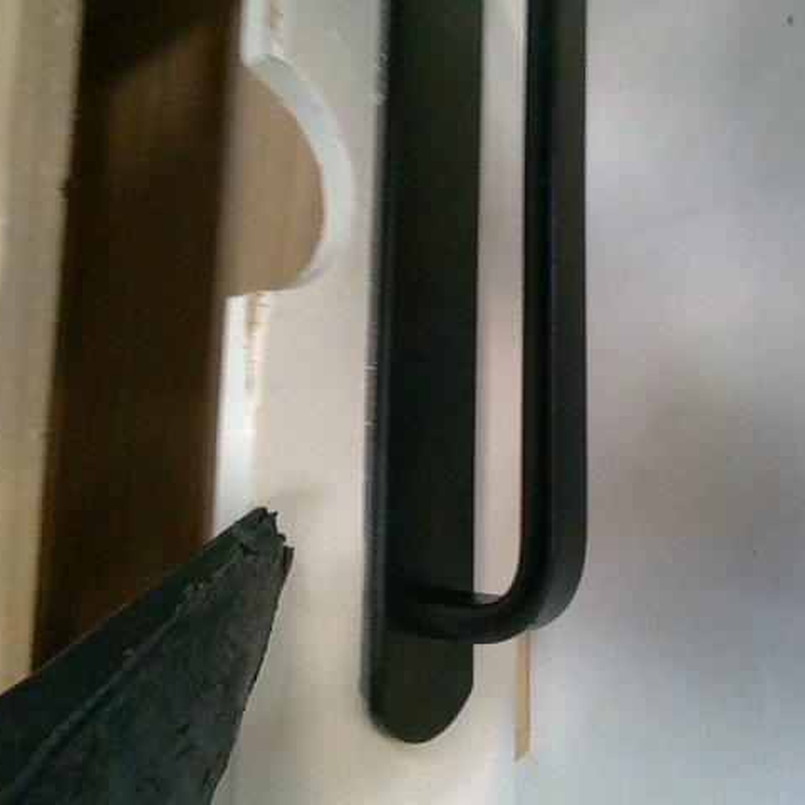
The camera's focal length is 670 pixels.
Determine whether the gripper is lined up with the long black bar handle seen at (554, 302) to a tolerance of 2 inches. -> yes
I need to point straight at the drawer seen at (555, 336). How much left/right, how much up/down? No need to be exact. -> 0 inches right, then 1 inch up
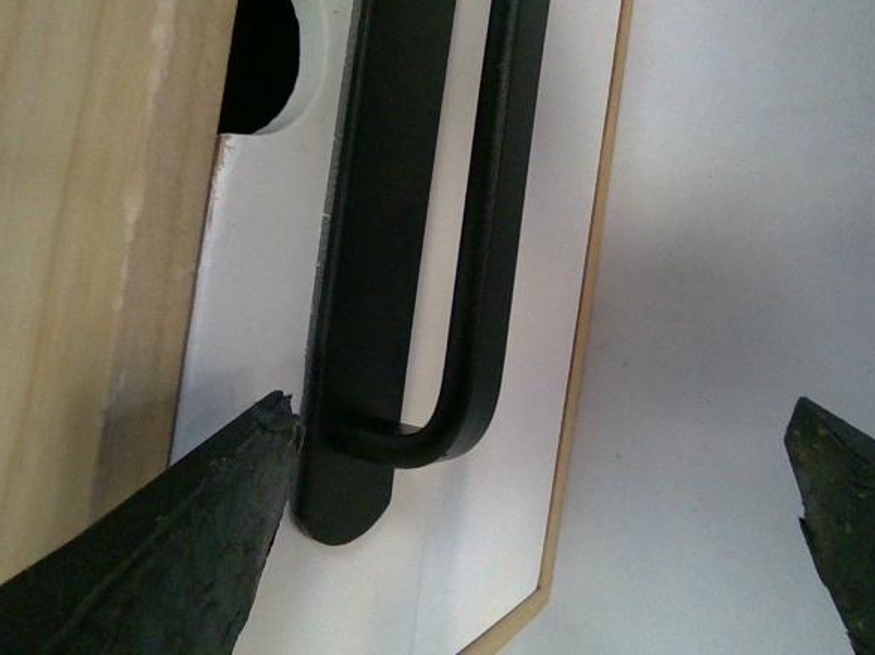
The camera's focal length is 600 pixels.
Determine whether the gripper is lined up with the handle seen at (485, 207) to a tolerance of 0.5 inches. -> no
